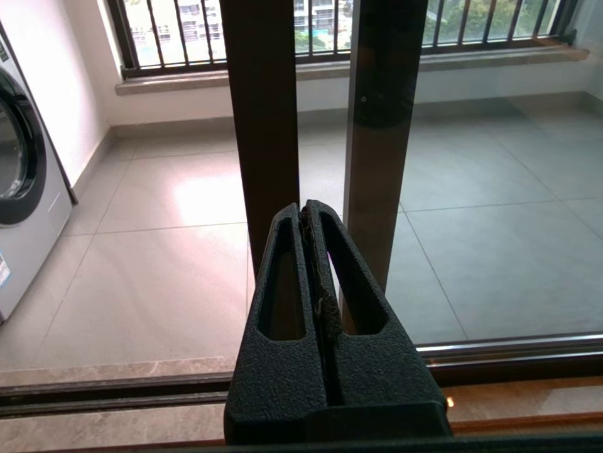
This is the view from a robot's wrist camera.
The spot at pixel (115, 148) lies at roughly 6.6 ft from the camera.
From where the picture was taken, the floor track near (119, 391) is about 3.2 ft away.
Between the spot at pixel (319, 72) and the spot at pixel (0, 318), the greater distance from the camera belongs to the spot at pixel (319, 72).
For the spot at pixel (306, 73) versus the spot at pixel (225, 369), the deeper object is the spot at pixel (306, 73).
Measured point to point, the floor track near (119, 391) and the spot at pixel (225, 369) are 0.9 ft apart.
The distance between the camera and the spot at pixel (84, 177) comes out to 5.7 ft.
Measured from the camera, the spot at pixel (176, 104) is 6.7 ft away.
The straight-line distance between the spot at pixel (306, 73) and the spot at pixel (84, 177) is 3.7 ft.
